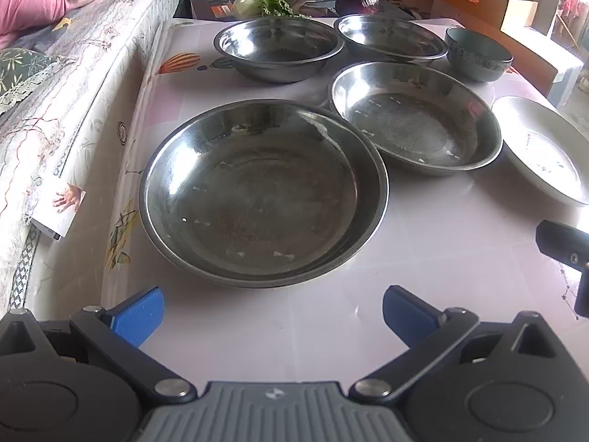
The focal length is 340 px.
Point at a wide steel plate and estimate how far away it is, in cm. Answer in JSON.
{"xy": [264, 195], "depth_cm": 29.7}
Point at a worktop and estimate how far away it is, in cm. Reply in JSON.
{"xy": [430, 263], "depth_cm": 25.2}
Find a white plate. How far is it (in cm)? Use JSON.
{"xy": [552, 149], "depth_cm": 32.7}
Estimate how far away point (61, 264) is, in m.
0.323
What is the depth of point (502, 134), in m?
0.301
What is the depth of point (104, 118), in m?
0.497
